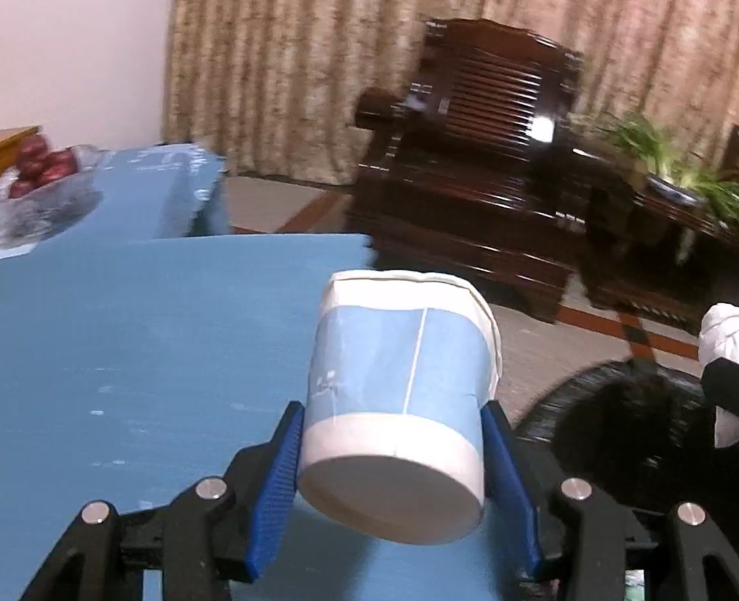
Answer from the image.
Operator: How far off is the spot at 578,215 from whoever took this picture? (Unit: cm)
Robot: 118.0 cm
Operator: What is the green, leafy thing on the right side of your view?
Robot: A potted plant
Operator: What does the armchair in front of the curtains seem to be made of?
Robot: It seems to be made of dark, polished wood.
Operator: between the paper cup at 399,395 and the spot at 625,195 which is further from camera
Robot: the spot at 625,195
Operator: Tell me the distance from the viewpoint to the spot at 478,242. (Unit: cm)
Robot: 128.5 cm
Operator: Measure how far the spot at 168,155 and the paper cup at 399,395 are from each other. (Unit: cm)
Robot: 95.2 cm
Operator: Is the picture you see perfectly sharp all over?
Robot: No, it looks somewhat soft and grainy, especially in the background.
